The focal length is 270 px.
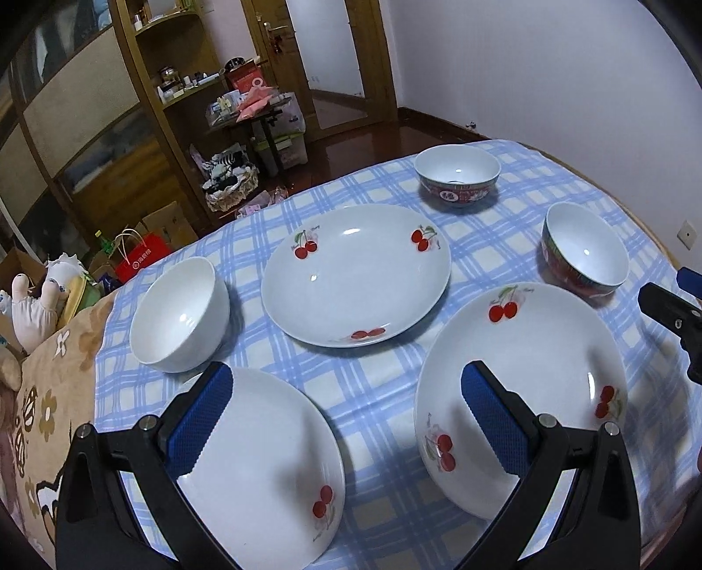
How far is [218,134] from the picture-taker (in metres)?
1.172

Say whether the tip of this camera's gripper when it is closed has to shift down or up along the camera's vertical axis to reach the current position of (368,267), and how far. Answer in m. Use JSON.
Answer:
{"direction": "up", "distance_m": 0.054}

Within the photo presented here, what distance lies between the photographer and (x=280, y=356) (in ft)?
0.767

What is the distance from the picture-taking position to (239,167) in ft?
3.801

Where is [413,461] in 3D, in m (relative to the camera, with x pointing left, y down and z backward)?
(-0.047, 0.126, -0.160)

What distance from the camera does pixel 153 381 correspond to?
238 millimetres

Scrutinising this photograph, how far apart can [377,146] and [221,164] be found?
970 millimetres

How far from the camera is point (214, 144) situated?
1.189 metres

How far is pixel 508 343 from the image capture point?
0.623 ft

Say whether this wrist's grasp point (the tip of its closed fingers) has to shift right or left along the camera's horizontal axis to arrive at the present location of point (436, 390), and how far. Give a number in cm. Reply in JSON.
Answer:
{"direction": "right", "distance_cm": 6.5}

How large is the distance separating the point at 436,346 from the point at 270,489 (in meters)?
0.171

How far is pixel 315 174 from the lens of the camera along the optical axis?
1416 millimetres

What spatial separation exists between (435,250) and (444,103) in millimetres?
1684

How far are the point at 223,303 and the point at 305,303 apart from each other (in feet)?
0.270

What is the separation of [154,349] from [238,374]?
13.0 centimetres

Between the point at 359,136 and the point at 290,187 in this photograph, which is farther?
the point at 359,136

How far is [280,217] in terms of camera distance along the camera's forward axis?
376 millimetres

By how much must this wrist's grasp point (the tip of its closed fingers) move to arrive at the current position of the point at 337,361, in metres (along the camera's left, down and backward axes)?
(0.008, 0.027, -0.085)

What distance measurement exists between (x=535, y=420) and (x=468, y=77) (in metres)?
1.676

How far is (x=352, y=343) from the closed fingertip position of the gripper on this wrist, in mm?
71

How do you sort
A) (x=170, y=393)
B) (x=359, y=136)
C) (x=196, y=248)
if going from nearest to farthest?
(x=170, y=393)
(x=196, y=248)
(x=359, y=136)

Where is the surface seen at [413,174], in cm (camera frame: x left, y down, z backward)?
(-10.0, -16.9, -37.9)

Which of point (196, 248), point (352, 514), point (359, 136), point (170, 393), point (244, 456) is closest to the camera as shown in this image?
point (352, 514)

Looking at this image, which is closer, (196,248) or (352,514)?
(352,514)

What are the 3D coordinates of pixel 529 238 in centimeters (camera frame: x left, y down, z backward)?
(-20.8, -5.4, -25.5)

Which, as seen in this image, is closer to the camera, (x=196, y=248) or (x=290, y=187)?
(x=196, y=248)

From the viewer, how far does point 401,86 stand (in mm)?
1640
